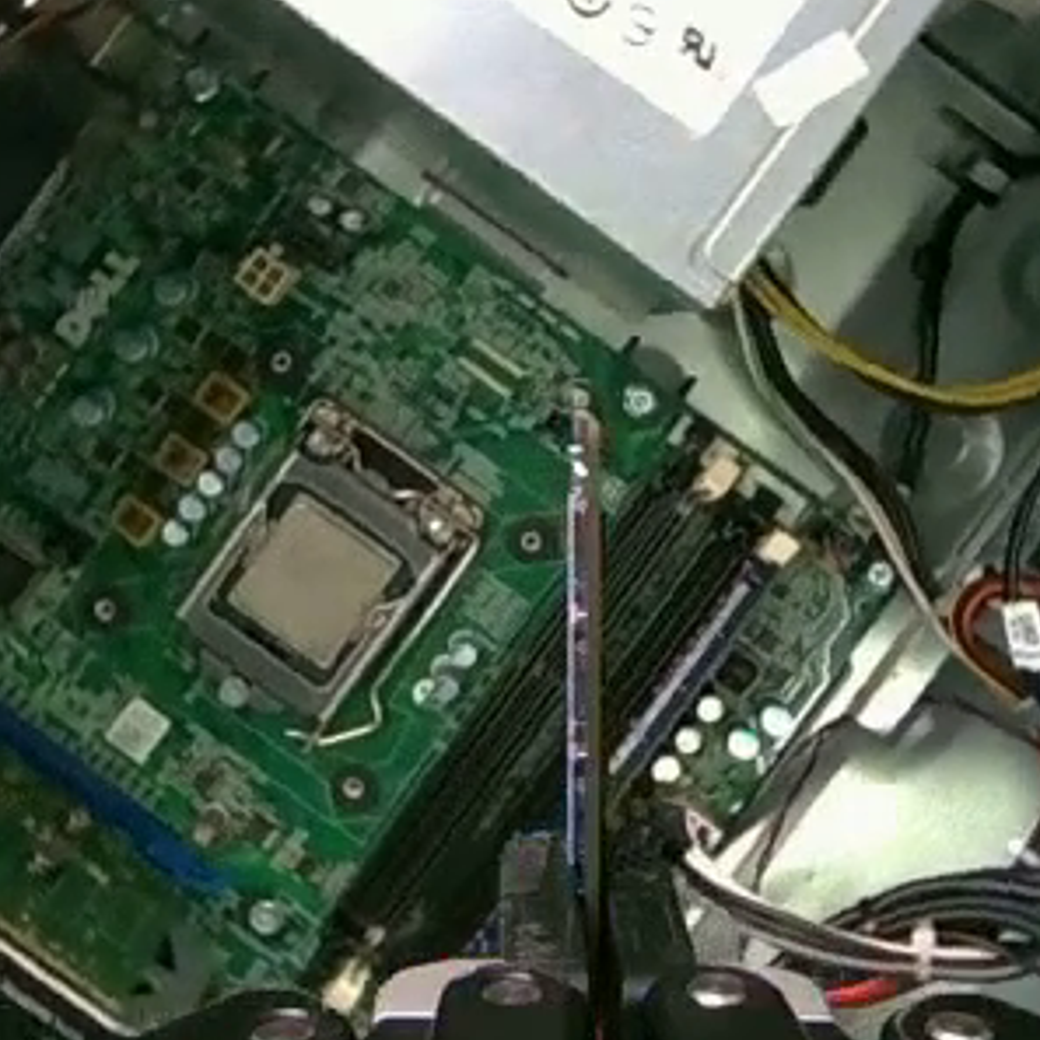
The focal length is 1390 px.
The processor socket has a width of 4.7 cm.
